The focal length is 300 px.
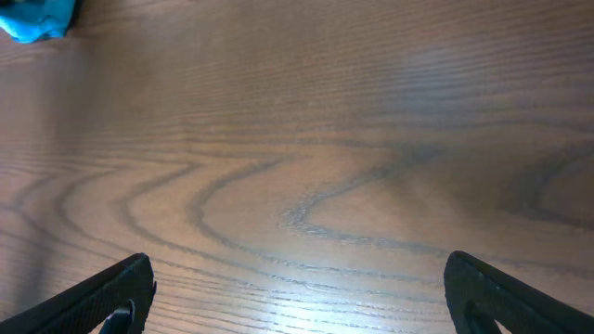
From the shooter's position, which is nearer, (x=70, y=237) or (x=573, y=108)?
(x=573, y=108)

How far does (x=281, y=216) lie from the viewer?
227 millimetres

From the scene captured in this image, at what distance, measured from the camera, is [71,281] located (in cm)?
31.1

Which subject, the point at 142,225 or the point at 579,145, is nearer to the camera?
the point at 579,145

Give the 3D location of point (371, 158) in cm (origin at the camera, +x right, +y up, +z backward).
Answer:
(5.3, 0.5, -20.7)

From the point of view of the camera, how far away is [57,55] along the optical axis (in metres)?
0.415

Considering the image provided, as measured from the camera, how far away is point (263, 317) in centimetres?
21.7

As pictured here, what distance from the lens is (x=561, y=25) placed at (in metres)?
0.177

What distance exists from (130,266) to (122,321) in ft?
0.048

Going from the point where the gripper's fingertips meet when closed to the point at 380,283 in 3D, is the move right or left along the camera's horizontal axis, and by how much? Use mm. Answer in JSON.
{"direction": "right", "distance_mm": 55}

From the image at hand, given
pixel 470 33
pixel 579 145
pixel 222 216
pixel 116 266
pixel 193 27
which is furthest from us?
pixel 193 27

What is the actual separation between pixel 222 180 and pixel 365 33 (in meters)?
0.163

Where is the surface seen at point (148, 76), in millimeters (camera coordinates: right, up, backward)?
(-158, 97, -324)

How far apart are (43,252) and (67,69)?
235mm

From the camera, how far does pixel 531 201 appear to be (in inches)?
6.53

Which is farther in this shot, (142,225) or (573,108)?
(142,225)

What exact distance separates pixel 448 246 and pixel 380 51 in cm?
14.1

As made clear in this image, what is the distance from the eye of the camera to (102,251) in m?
0.300

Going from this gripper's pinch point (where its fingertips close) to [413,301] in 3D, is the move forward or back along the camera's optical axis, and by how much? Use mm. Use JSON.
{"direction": "forward", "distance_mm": 85}

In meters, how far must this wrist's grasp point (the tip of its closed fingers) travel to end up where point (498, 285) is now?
0.055

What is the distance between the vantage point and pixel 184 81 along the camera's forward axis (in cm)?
29.9

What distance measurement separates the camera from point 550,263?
0.517 ft

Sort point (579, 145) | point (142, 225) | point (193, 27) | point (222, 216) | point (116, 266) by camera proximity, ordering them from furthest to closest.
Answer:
point (193, 27)
point (142, 225)
point (222, 216)
point (579, 145)
point (116, 266)

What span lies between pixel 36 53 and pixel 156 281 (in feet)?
1.354

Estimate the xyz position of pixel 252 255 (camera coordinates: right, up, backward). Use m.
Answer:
(-0.032, -0.069, -0.231)

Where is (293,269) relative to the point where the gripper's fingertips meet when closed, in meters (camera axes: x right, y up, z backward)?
(0.000, -0.039, -0.120)

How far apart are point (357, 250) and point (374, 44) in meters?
0.149
